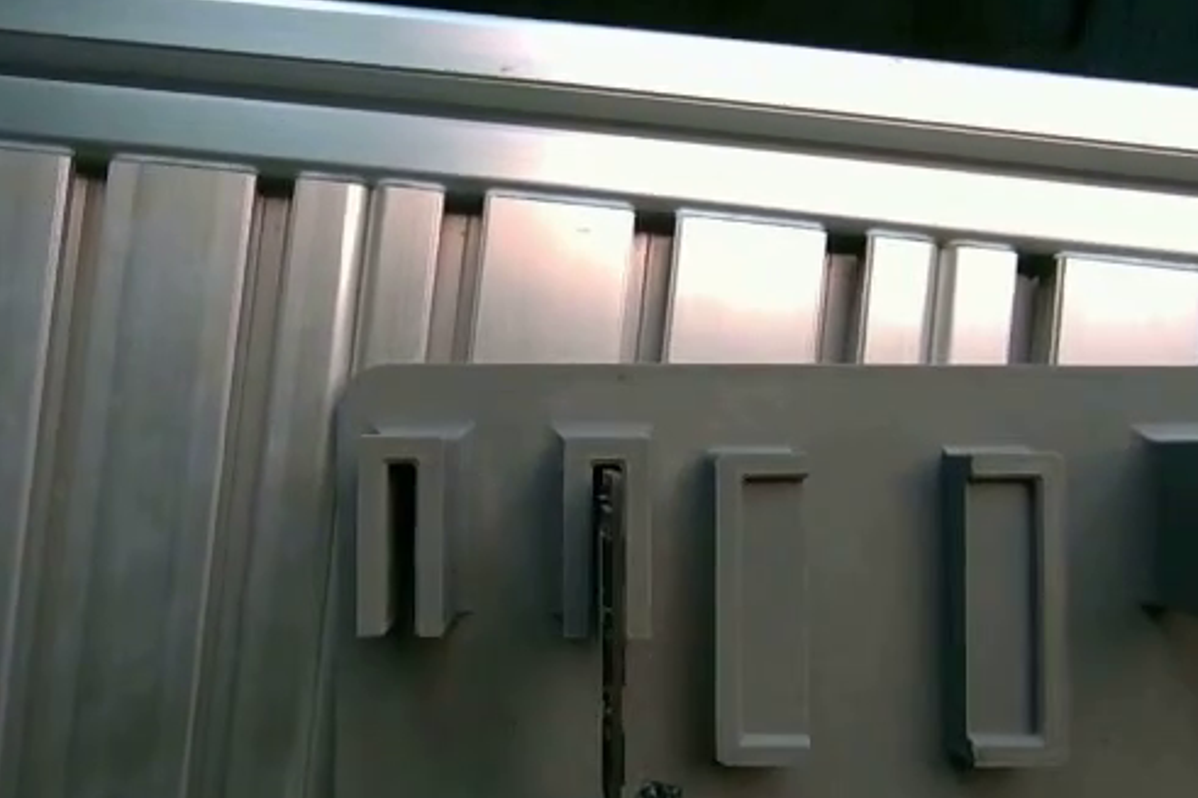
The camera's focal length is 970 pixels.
Of the left or right border of the picture, which does the small grey slot block near (1006,530) sit away from? Left
Turned upside down by a half turn, would the image show the small grey slot block near (1006,530) in its right half? No
